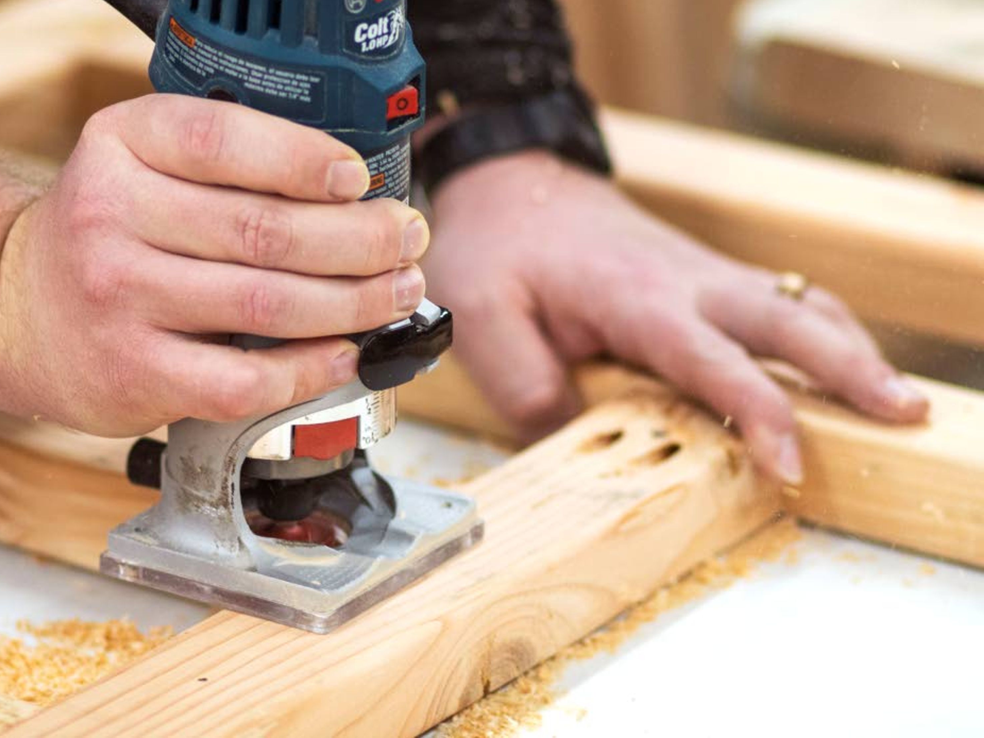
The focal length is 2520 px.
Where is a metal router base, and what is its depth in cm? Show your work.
Location: (306, 567)
Edge pixels: (103, 571), (478, 540)
Span in the image = sqrt((478 - 103)^2 + (571 - 540)^2) = 376 px
Physical span ≈ 11.4 cm
Depth = focal length * physical span / span in the image = 2520 * 11.4 / 376 = 76.4 cm
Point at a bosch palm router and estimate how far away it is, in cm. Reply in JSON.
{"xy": [302, 456], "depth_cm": 74.6}
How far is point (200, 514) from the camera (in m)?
0.763
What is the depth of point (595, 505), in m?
0.824
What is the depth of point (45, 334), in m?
0.749
